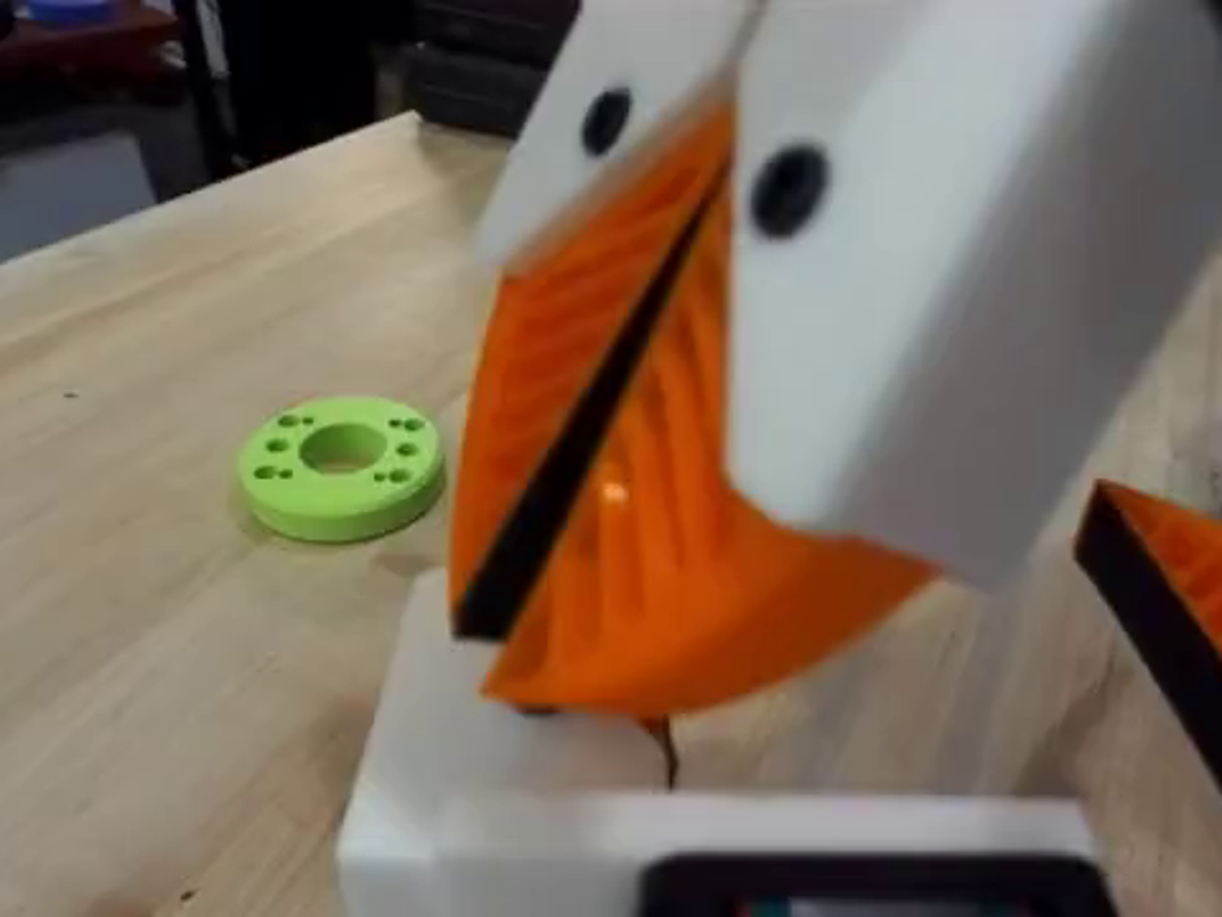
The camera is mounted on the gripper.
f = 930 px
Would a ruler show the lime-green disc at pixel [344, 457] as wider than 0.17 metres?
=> nope
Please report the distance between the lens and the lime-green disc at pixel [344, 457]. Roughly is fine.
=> around 44 centimetres
